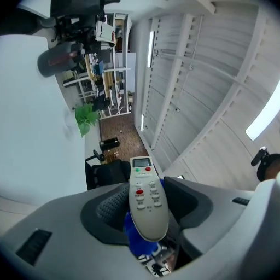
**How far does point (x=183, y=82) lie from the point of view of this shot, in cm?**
about 171.2 centimeters

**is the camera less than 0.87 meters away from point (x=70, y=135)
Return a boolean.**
true

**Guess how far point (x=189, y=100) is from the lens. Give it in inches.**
about 70.3 inches

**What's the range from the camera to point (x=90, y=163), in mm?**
about 2469 millimeters

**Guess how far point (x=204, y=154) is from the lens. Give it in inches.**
about 69.4 inches

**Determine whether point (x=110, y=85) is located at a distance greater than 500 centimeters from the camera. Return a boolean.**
false

